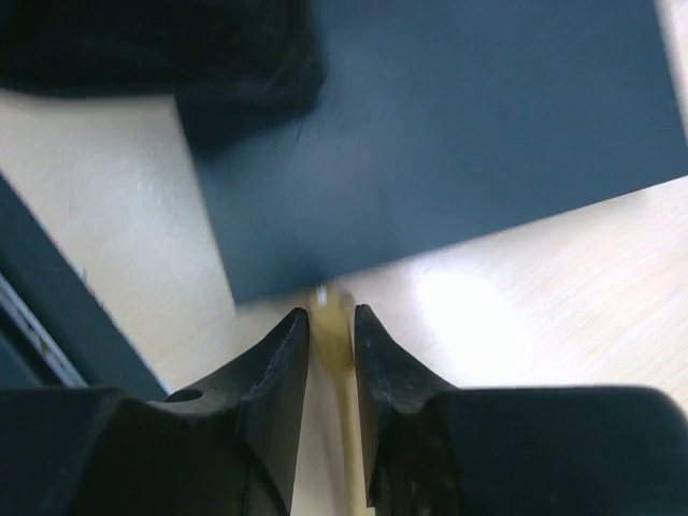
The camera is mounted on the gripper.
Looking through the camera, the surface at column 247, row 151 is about 13 cm away.
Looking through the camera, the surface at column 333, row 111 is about 13 cm away.
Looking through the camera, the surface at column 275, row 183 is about 13 cm away.
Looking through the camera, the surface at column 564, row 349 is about 17 cm away.
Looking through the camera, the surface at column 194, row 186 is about 15 cm away.
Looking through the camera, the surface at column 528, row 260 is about 16 cm away.
